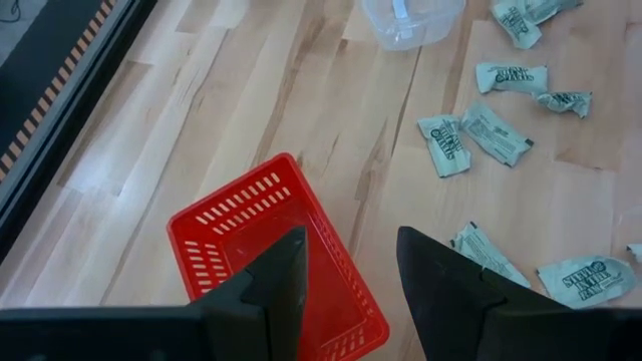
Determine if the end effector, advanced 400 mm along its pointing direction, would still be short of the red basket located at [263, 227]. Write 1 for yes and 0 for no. 0
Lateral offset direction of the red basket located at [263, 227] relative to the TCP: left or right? I'm going with left.
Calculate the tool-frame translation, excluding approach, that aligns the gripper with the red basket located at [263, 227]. You'd move 65 mm left and 82 mm down.
